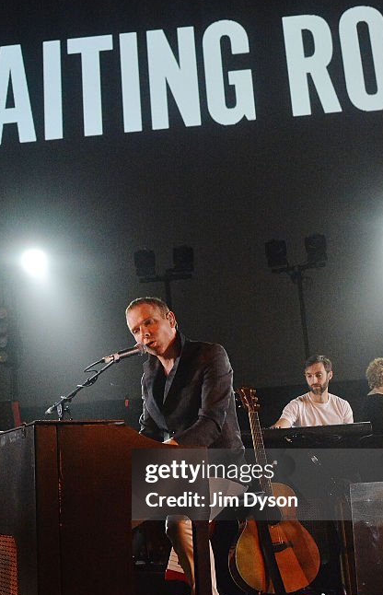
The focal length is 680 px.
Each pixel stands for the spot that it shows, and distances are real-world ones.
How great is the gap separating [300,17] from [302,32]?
0.59ft

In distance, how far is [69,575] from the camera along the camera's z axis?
1675mm

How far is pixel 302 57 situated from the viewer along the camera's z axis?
6810 mm

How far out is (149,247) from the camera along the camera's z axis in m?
7.00

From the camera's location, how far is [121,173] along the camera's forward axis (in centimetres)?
705

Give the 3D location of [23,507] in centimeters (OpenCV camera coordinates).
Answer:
(-43, 54, 172)

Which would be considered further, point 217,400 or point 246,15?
point 246,15

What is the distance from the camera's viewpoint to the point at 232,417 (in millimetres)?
2780

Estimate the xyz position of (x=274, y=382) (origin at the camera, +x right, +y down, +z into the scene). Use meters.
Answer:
(0.83, 0.85, 6.70)

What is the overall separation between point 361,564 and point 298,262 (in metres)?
4.00

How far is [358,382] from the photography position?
6.54 metres

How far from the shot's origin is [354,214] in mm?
6944

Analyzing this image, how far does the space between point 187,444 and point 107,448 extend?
2.54 feet

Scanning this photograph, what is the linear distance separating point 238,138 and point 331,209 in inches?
47.5

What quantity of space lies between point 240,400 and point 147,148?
4.07 metres

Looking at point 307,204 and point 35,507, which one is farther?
point 307,204

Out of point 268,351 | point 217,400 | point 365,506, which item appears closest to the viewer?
point 217,400

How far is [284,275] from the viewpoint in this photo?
6.89 metres

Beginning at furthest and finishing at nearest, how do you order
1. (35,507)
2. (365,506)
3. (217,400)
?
1. (365,506)
2. (217,400)
3. (35,507)

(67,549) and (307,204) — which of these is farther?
(307,204)

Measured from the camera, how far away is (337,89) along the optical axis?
6.84m

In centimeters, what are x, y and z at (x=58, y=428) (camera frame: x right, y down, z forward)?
(-34, 34, 174)

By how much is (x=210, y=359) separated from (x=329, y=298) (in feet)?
14.1
